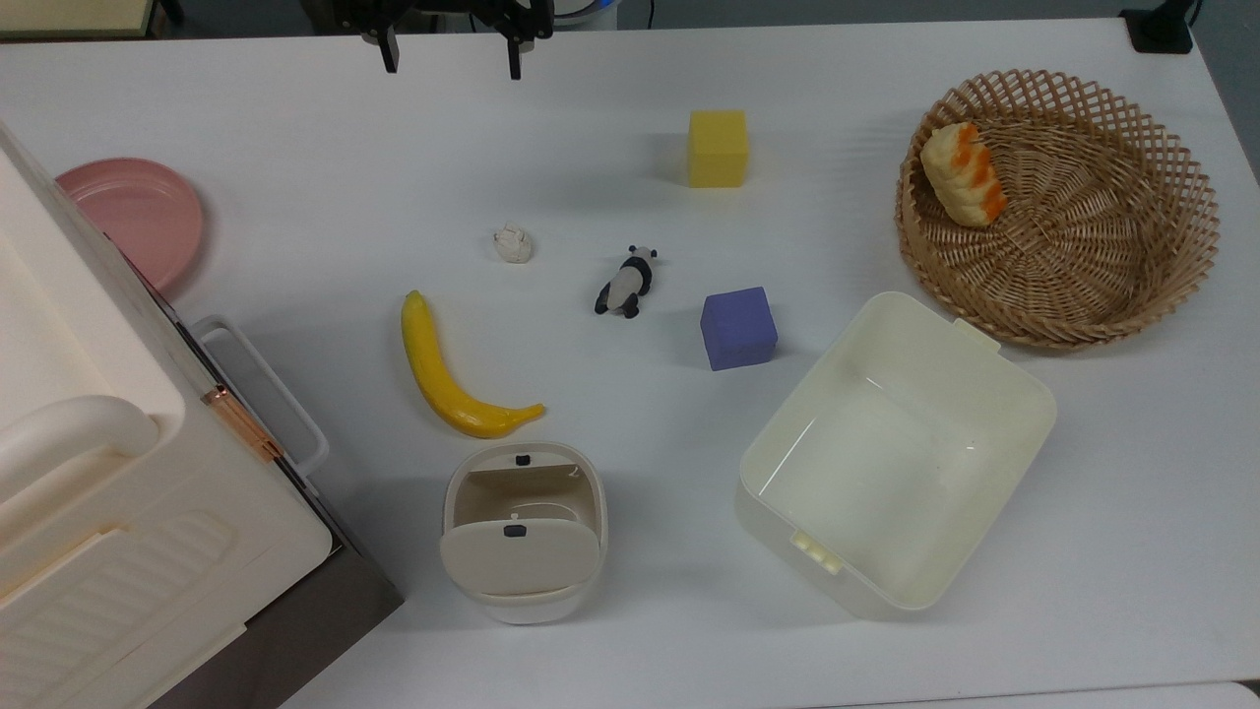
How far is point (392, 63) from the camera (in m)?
0.651
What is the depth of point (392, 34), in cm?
64.7
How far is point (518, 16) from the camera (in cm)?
62.3
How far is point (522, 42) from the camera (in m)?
0.634
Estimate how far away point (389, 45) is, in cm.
64.0
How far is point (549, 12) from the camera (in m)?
0.622
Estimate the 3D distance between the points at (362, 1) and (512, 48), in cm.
10.8
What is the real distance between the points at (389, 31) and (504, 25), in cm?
9.1
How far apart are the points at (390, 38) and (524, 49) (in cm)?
9.8
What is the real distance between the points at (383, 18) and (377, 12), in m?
0.006
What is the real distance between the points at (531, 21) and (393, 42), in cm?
11.4
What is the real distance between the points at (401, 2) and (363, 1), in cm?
4.4
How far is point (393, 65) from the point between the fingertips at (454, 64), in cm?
4.5
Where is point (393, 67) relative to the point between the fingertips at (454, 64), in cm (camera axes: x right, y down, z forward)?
-4.4, 0.5, -0.9
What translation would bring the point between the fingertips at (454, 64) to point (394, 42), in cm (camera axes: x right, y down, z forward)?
-4.2, -1.2, -1.2
